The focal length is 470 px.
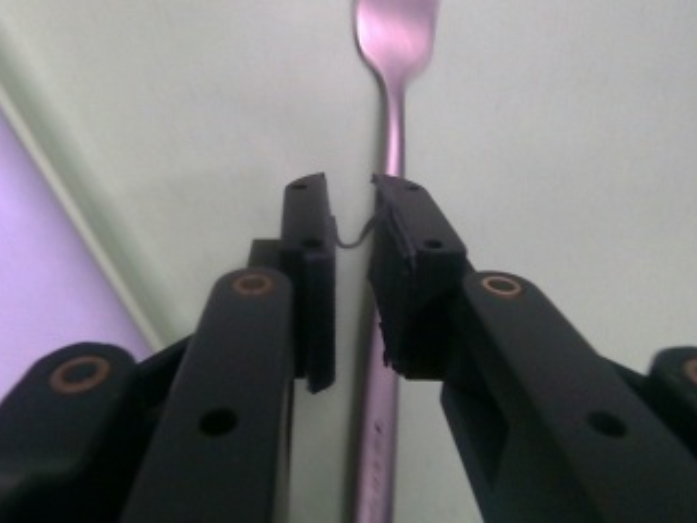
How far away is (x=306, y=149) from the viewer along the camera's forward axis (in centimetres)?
12.7

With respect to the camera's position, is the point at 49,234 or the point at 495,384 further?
the point at 49,234

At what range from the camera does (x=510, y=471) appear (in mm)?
64

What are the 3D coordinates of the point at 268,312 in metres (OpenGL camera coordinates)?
(-0.012, -0.008, -0.072)

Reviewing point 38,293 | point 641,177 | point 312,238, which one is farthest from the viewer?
point 641,177

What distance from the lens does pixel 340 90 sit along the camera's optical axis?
0.13 metres

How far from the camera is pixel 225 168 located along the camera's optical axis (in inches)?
4.75

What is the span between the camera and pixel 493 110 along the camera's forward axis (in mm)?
143

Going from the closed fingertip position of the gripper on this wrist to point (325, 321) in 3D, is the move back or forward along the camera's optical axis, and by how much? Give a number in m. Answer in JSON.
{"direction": "back", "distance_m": 0.021}

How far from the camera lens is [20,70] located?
106mm

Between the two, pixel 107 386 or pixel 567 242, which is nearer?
pixel 107 386

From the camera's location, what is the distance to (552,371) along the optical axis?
0.209ft

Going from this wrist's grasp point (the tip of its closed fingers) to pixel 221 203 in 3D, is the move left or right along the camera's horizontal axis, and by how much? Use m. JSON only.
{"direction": "left", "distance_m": 0.031}

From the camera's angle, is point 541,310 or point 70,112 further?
point 70,112

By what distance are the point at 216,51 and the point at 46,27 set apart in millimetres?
41

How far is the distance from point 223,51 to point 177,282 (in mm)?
61

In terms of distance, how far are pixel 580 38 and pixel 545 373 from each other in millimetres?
132

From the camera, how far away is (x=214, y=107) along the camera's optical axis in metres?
0.12

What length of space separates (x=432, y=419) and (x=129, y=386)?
95mm

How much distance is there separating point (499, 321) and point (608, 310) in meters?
0.10

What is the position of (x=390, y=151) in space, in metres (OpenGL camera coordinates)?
(0.012, 0.031, -0.133)

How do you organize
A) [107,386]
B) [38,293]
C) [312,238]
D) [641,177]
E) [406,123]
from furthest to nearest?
[641,177] > [406,123] > [38,293] > [312,238] > [107,386]

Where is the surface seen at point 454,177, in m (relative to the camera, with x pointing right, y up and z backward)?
(0.030, 0.024, -0.139)

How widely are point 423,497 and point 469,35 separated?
0.13 meters

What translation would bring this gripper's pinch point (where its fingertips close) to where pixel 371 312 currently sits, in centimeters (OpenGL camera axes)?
(0.8, -1.9, -2.3)

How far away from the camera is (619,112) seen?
0.512 ft

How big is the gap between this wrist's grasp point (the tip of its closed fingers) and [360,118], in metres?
0.04
